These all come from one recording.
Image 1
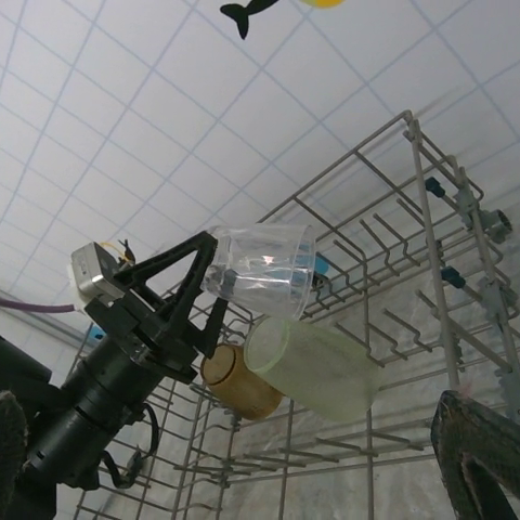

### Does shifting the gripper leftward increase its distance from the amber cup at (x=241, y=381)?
Yes.

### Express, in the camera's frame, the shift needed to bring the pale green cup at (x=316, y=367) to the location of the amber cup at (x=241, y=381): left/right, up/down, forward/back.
Left 6.2 cm, down 3.3 cm, forward 7.3 cm.

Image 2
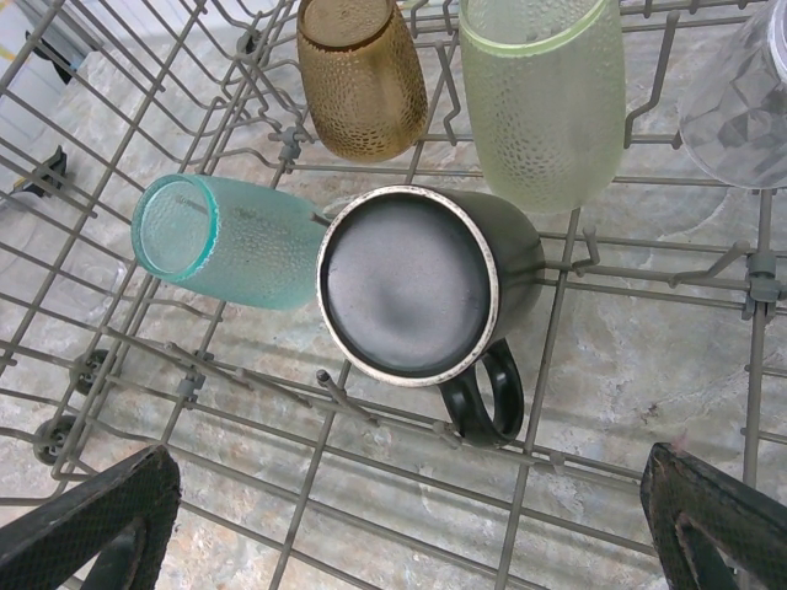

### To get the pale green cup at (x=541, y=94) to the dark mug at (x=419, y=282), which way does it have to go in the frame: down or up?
Down.

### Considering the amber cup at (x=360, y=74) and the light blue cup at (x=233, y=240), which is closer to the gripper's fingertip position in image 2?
The light blue cup.

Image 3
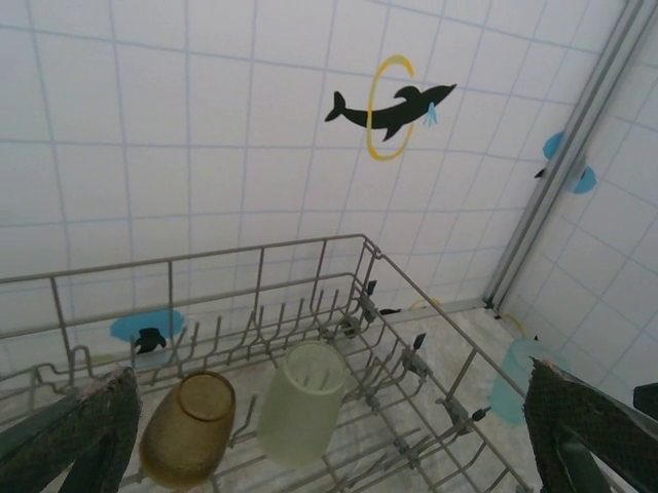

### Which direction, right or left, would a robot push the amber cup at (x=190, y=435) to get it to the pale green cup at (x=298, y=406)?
Right.

